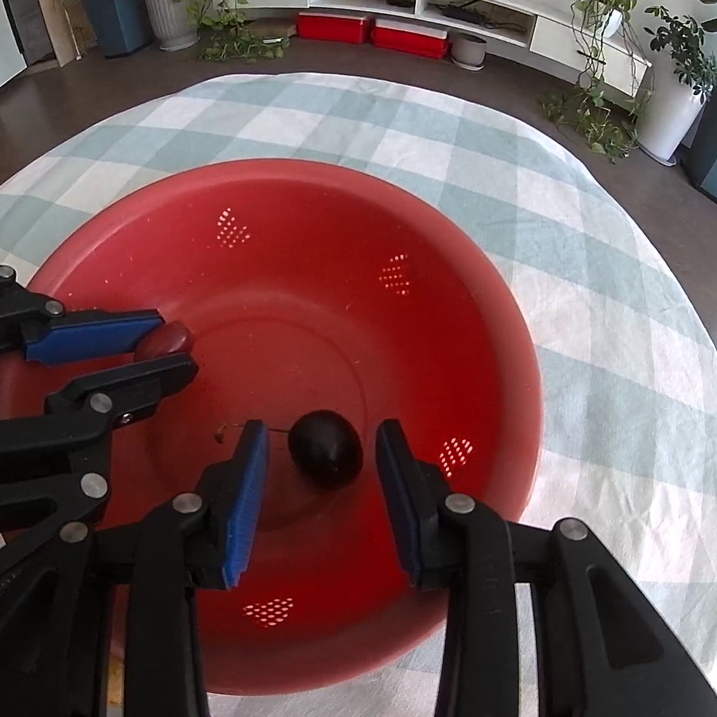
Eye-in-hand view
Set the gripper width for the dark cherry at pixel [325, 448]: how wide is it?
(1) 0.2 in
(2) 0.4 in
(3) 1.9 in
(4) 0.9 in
(4)

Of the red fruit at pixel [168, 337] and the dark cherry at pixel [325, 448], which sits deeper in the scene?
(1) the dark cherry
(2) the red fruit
(2)

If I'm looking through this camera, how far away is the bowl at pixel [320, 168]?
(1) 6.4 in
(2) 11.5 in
(1)

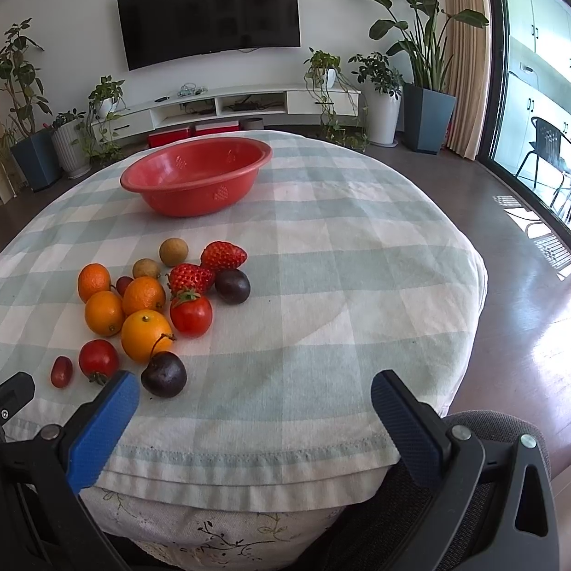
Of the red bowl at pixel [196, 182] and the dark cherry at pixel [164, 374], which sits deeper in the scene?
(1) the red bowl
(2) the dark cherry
(1)

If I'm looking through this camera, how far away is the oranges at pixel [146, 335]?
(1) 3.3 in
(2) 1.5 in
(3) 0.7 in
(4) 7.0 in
(4)

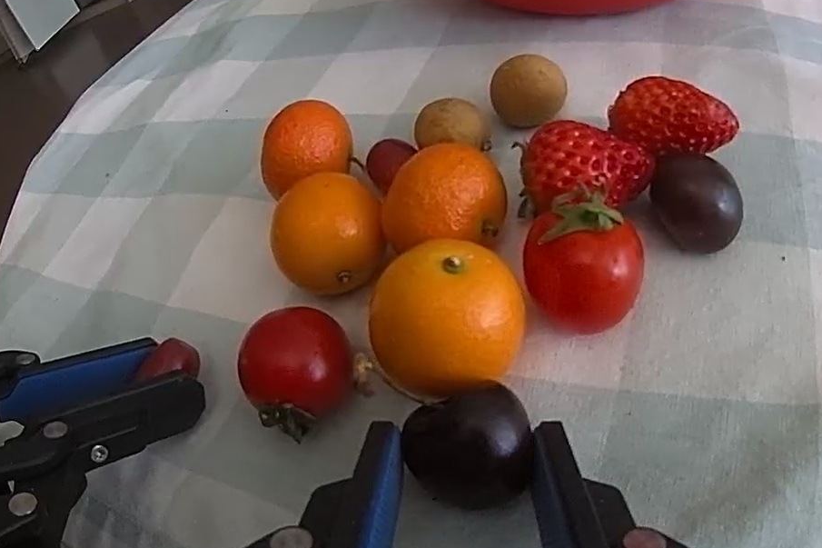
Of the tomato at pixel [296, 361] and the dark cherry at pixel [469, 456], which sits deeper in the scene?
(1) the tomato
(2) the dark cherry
(1)

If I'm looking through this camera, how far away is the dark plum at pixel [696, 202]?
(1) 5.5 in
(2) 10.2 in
(1)

